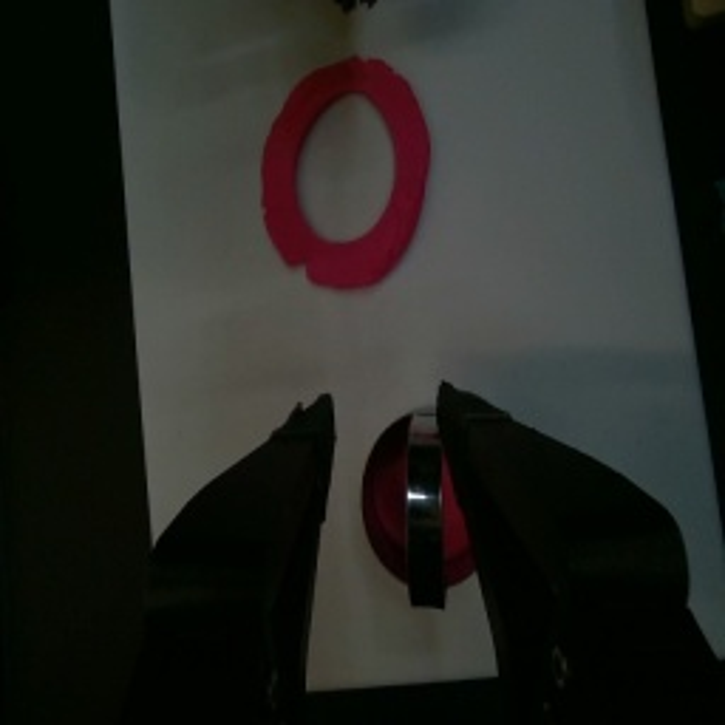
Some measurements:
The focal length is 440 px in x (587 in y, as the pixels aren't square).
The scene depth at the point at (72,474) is 23.7 cm.
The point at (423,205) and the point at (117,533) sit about 19.9 cm from each other.
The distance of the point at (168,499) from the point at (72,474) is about 5.9 cm.
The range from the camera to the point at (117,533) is 22.9 cm.
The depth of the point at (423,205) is 20.8 cm.
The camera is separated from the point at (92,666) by 22.8 cm.
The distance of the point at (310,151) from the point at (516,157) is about 9.9 cm.
